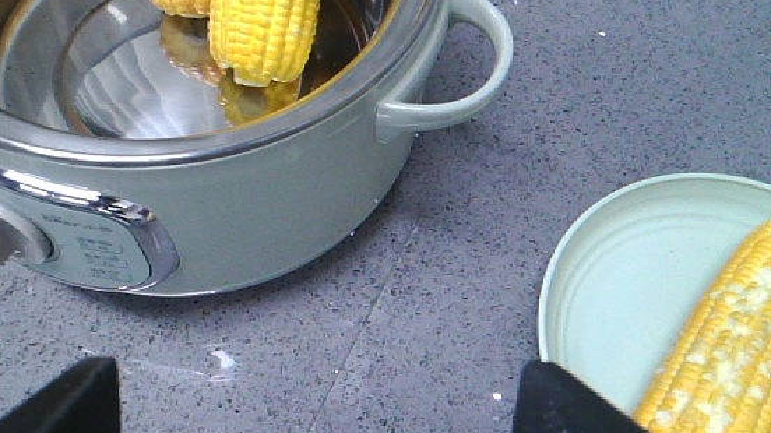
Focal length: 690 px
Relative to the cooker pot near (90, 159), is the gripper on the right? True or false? True.
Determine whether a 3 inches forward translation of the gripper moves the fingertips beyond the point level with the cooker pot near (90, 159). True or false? False.
